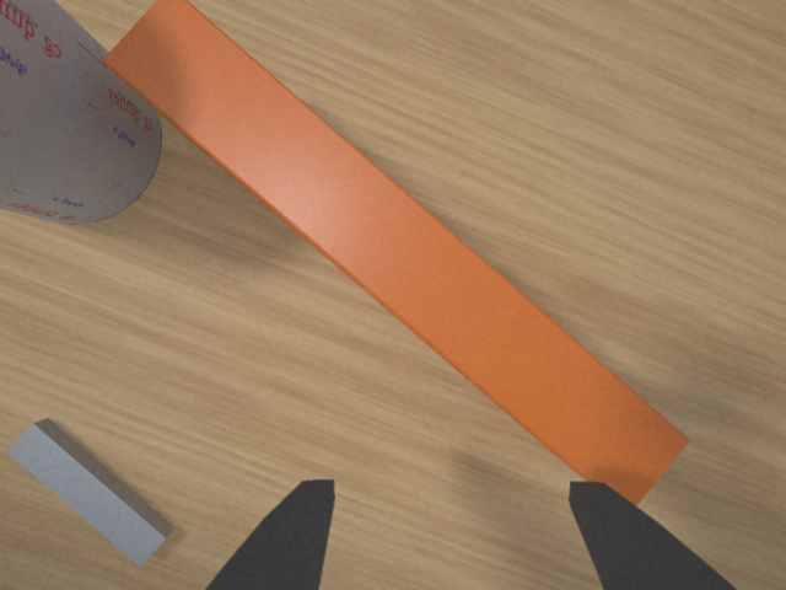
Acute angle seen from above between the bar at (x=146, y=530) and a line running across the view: 42 deg
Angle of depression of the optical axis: 87 deg
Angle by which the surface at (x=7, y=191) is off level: 90 deg
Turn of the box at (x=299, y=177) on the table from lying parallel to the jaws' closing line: 41 deg
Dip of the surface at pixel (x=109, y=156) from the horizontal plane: 90 deg
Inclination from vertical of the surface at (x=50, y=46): 0 deg
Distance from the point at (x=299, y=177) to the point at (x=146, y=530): 14.7 centimeters
